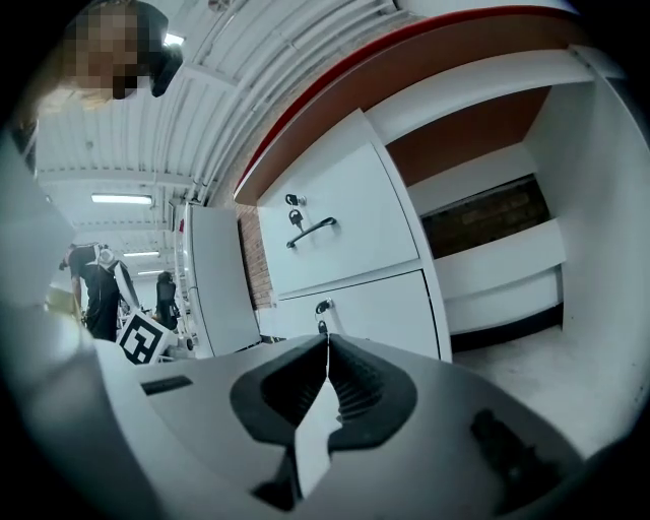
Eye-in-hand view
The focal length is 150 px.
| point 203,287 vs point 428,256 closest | point 428,256 |
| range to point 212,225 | 137.6 cm |
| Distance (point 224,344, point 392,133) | 174.7 cm |
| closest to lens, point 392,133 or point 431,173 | point 392,133 |
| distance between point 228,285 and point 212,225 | 65.6 cm |
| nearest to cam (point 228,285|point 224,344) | point 224,344 |
